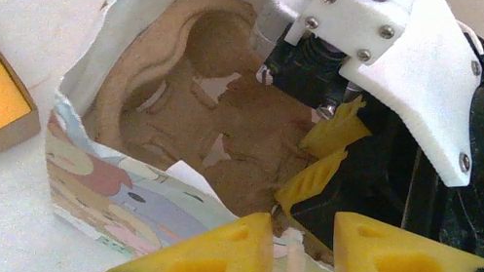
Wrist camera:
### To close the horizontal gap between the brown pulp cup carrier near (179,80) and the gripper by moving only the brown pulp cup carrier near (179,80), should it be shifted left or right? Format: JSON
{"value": "right"}

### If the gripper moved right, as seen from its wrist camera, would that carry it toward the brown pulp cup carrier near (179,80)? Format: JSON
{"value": "no"}

